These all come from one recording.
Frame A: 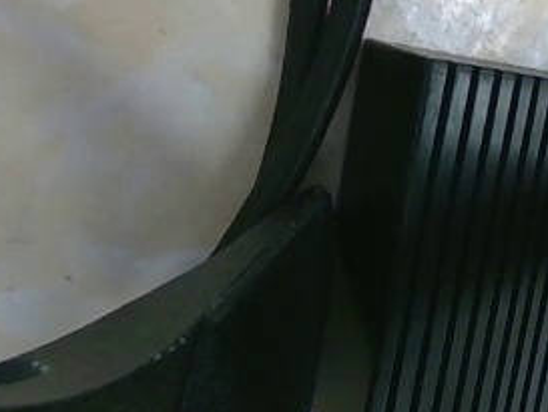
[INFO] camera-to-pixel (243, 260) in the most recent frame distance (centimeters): 11.3
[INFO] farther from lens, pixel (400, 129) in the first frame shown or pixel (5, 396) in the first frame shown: pixel (400, 129) in the first frame shown
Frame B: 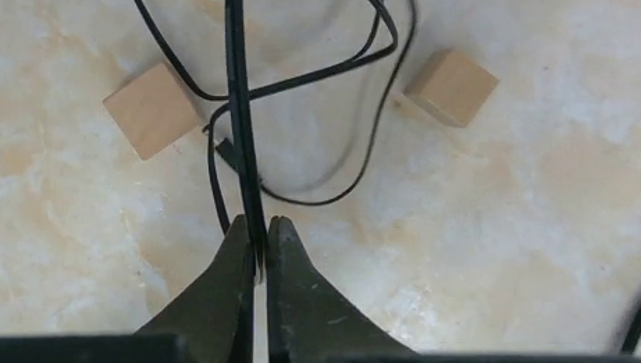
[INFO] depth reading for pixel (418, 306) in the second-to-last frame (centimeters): 13.3
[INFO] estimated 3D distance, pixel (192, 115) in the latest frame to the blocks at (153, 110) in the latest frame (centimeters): 1.6
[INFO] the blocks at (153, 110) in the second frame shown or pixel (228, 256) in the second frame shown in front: pixel (228, 256) in the second frame shown
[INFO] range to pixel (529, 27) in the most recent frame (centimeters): 28.4
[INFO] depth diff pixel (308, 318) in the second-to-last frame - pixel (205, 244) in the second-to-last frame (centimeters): -2.2
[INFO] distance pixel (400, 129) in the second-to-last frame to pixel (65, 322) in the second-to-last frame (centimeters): 6.2
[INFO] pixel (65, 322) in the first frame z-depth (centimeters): 15.3
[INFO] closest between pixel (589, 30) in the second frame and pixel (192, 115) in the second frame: pixel (192, 115) in the second frame
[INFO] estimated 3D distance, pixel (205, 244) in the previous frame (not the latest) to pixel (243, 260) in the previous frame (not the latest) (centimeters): 4.2
